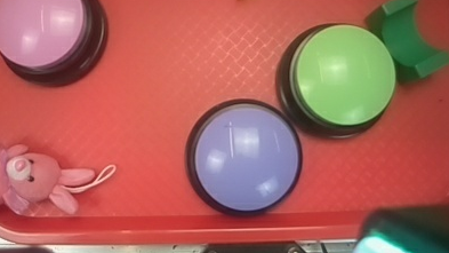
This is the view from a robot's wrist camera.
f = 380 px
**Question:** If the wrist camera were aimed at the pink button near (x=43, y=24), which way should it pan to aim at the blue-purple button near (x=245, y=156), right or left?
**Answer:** Right.

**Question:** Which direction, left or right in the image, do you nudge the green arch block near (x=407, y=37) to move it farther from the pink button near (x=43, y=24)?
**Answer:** Right.

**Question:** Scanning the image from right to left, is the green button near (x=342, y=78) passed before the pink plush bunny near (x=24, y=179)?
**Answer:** Yes.

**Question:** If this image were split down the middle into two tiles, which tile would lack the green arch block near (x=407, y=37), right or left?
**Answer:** Left.

